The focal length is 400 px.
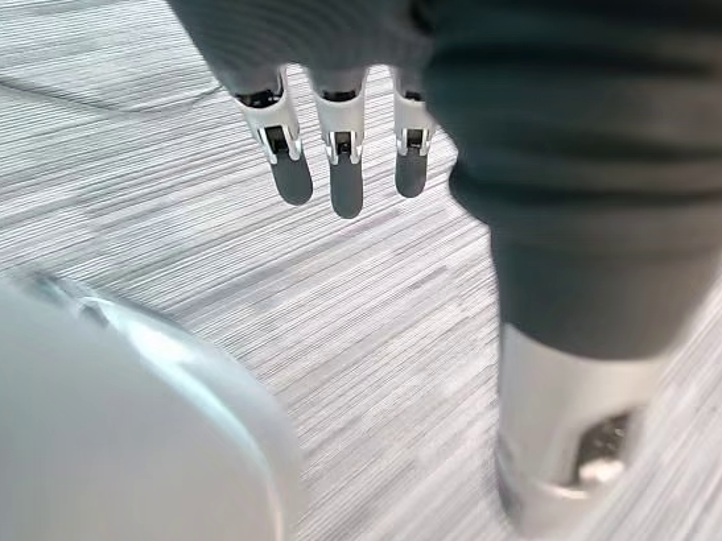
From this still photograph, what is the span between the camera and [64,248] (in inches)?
17.76

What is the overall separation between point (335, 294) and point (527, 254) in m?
0.556

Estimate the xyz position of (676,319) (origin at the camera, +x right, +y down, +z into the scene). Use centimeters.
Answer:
(5.7, 0.9, 7.1)

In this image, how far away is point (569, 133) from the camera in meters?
0.056

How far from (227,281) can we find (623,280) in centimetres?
52.5

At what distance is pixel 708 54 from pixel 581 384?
66mm

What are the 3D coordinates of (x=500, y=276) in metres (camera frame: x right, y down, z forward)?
(0.030, 0.001, 0.085)

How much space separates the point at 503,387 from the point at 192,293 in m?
0.475

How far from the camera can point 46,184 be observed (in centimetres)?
45.2

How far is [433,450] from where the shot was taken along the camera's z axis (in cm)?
68.7

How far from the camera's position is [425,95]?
0.068 m

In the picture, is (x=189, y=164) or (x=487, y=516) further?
(x=487, y=516)

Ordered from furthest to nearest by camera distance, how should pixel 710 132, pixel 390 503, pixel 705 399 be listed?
pixel 705 399 → pixel 390 503 → pixel 710 132

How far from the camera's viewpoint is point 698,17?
46mm

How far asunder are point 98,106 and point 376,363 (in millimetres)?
521

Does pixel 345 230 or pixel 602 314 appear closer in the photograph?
pixel 602 314

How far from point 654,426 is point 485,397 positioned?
0.606 metres

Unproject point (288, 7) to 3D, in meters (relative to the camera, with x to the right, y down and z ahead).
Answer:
(-0.012, -0.042, 0.064)

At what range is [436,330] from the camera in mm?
714

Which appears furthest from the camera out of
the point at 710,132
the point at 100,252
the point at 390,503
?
the point at 390,503

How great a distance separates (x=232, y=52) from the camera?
0.255 feet

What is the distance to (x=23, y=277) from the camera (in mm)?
429
